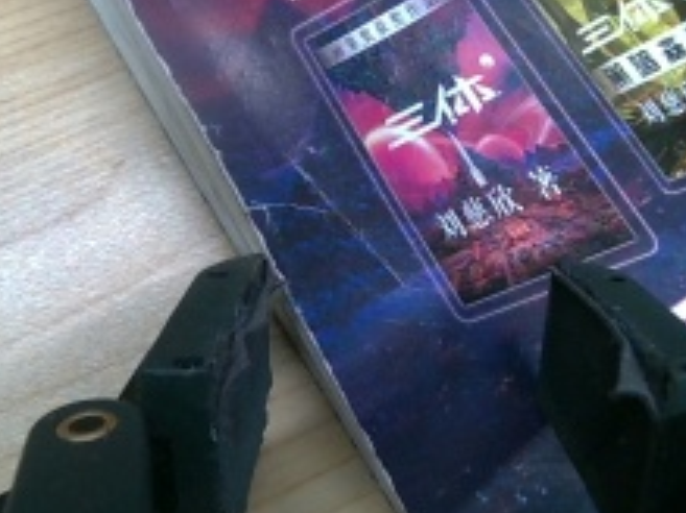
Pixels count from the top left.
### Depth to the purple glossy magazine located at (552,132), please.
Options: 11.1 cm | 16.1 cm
11.1 cm

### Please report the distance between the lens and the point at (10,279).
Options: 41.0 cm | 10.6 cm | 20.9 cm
10.6 cm

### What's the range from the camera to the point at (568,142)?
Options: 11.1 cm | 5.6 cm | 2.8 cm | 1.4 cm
11.1 cm

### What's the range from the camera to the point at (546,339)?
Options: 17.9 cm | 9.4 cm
9.4 cm

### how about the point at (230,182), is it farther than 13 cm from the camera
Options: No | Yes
No

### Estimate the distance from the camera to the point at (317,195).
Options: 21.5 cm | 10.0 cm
10.0 cm

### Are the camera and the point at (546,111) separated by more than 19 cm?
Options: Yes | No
No

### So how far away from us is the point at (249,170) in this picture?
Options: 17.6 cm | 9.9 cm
9.9 cm

